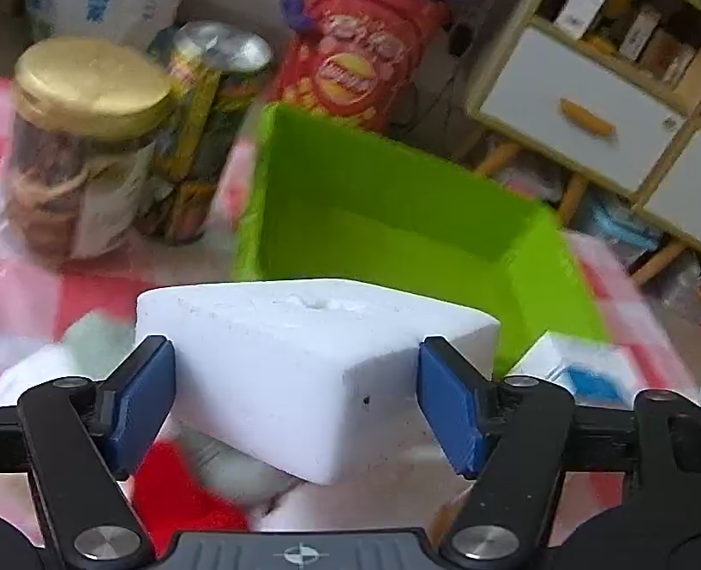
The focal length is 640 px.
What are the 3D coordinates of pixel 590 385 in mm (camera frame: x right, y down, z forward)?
(112, 48, 283)

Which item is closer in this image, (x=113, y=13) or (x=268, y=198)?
(x=268, y=198)

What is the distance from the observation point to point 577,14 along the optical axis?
98.1 centimetres

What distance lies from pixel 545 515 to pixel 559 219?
1247mm

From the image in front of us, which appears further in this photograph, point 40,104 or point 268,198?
point 268,198

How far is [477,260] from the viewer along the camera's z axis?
52.8cm

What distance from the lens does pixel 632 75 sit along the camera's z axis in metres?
1.01

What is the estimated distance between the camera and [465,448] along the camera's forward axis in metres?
0.10

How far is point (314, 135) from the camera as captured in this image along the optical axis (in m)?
0.45

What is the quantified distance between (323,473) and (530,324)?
38.7 centimetres

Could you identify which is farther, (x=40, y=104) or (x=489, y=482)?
(x=40, y=104)

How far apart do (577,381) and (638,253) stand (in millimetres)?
1122

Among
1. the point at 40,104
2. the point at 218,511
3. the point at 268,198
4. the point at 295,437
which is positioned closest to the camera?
the point at 295,437

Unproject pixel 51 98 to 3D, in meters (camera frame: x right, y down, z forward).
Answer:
(-0.139, -0.085, 0.267)

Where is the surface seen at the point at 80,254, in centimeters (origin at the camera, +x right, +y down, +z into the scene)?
(-14.6, -1.4, 32.6)

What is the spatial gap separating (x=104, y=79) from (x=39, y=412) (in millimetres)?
251

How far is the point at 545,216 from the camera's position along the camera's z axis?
50.0 centimetres

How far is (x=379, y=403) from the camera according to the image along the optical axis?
0.413 feet

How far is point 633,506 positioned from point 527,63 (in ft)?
3.52

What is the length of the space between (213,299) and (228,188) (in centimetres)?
32.2

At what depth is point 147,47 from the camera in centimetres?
108.5

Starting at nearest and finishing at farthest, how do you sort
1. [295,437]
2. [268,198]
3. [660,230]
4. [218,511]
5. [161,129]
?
[295,437]
[218,511]
[161,129]
[268,198]
[660,230]

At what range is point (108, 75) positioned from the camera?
0.30 meters
